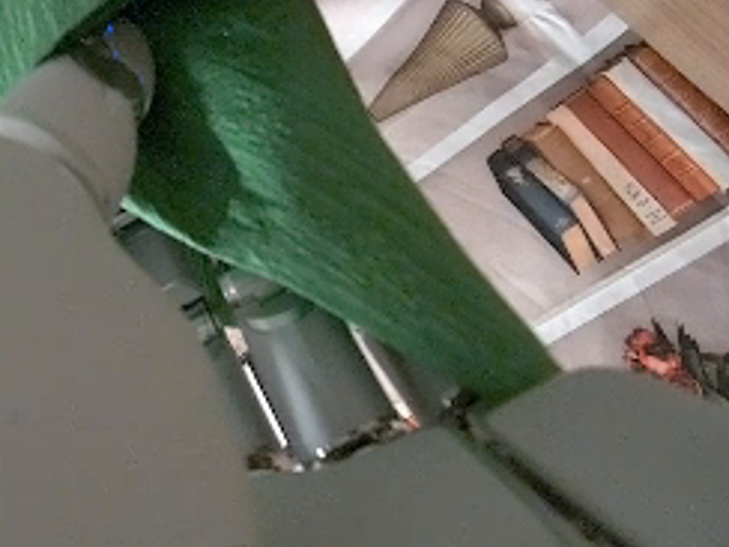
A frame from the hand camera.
Would you say point (404,37) or point (676,270) is farther from the camera? Answer in JSON. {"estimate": "point (404,37)"}
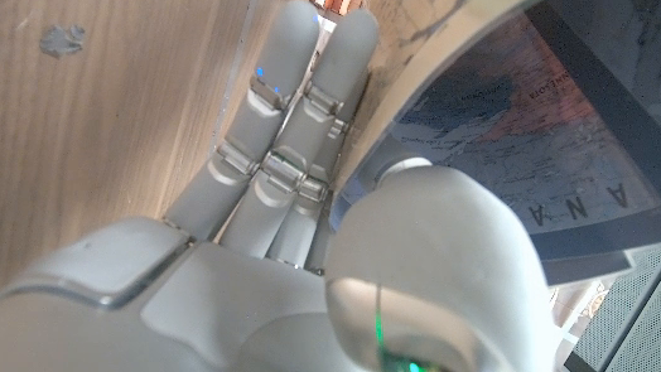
Would you say point (181,61) or point (215,54) is farther from the camera? Answer in JSON. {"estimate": "point (215,54)"}
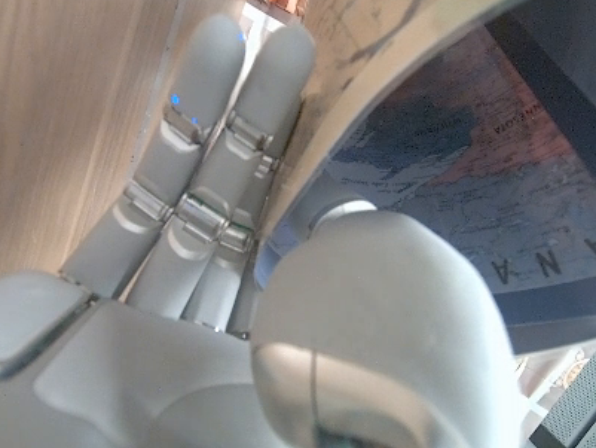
Would you say point (104,14) or point (583,359) is farther from the camera? Answer in JSON. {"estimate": "point (583,359)"}
